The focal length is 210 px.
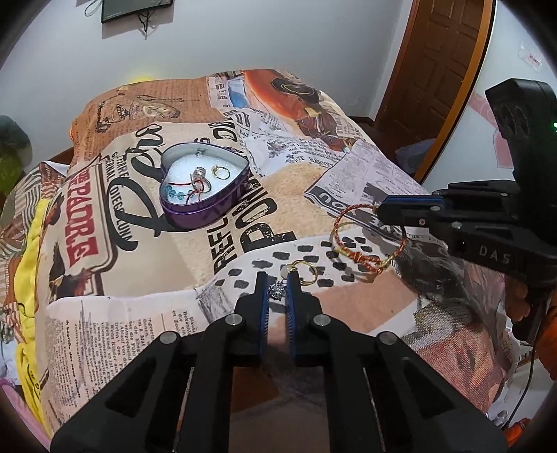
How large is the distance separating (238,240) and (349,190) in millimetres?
159

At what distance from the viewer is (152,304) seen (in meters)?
0.131

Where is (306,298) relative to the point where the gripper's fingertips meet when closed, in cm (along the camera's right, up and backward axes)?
(1.3, 0.0, 3.4)

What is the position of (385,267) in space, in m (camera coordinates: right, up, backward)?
(0.087, -0.035, -0.156)

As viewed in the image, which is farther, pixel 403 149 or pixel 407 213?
pixel 403 149

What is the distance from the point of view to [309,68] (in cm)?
129.6

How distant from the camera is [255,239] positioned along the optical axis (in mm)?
162

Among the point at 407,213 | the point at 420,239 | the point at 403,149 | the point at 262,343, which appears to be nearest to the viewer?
the point at 262,343

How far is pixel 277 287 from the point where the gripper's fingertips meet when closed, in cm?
0.6

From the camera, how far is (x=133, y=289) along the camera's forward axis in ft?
0.441

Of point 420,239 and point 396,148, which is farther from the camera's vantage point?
point 396,148

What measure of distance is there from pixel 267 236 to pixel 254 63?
1436 mm

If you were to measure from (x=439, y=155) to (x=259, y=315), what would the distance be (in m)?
1.344

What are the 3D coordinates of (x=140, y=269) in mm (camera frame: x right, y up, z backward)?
(-118, -38, -151)

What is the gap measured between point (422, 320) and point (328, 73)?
184.5 centimetres

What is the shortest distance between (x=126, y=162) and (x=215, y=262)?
0.188 metres

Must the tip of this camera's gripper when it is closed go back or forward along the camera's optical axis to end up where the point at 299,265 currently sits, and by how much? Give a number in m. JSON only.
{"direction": "forward", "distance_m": 0.019}

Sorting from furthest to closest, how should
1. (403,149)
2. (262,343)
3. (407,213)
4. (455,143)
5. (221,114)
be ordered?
1. (403,149)
2. (455,143)
3. (221,114)
4. (407,213)
5. (262,343)

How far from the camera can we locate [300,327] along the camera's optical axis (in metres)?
0.079

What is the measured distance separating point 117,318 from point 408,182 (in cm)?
45.5

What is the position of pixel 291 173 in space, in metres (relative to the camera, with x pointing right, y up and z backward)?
(0.013, 0.057, -0.233)

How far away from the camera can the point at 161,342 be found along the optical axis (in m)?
0.061

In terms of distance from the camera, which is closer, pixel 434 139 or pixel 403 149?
pixel 434 139

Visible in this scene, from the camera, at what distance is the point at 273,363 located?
0.306ft

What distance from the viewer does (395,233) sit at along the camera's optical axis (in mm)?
190

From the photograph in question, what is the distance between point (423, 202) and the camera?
0.130 meters

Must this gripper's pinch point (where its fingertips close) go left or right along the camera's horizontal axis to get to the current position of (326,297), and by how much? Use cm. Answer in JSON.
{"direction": "right", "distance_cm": 3.1}
